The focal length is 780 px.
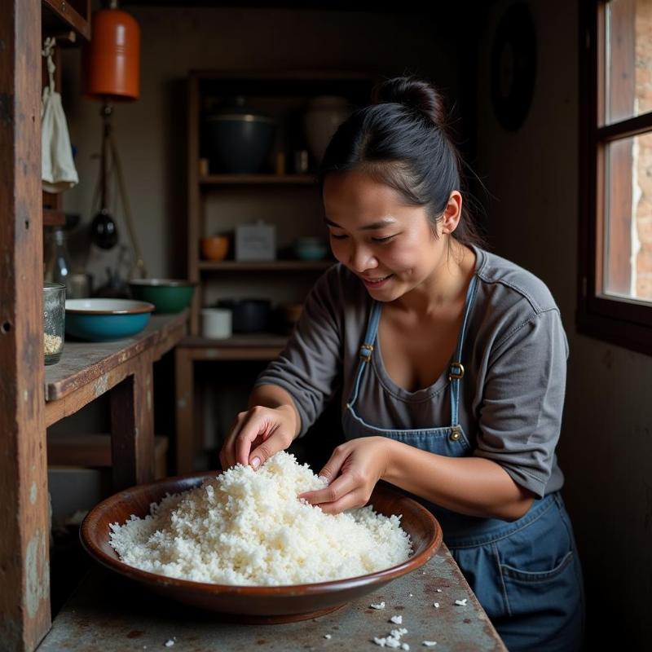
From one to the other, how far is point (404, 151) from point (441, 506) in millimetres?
706

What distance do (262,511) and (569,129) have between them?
1879 millimetres

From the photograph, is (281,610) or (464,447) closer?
(281,610)

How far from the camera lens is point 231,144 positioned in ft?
12.2

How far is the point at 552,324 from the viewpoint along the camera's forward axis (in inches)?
60.6

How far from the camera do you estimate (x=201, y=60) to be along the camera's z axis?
3.95 m

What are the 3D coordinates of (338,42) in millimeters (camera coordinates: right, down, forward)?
(64, -1445, 3982)

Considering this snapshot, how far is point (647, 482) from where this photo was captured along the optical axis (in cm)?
197

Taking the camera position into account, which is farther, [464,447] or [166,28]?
[166,28]

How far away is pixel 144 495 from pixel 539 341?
801 millimetres

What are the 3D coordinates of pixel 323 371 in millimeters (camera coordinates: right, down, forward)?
(-7, 105, 1812)

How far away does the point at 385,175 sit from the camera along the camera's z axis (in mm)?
1475

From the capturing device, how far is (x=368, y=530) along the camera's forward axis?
1300mm

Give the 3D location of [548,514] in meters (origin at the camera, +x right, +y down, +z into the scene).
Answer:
(0.48, 0.41, 1.69)

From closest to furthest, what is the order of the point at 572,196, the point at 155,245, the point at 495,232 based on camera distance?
the point at 572,196, the point at 495,232, the point at 155,245

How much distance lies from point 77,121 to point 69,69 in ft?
0.84

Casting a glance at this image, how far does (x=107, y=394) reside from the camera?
3568 millimetres

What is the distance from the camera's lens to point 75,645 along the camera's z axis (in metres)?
1.05

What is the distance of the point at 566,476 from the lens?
2568mm

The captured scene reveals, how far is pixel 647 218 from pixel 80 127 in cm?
289

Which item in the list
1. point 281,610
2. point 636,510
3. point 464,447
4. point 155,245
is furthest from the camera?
point 155,245

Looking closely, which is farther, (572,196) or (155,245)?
(155,245)

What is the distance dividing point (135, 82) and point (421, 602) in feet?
8.49
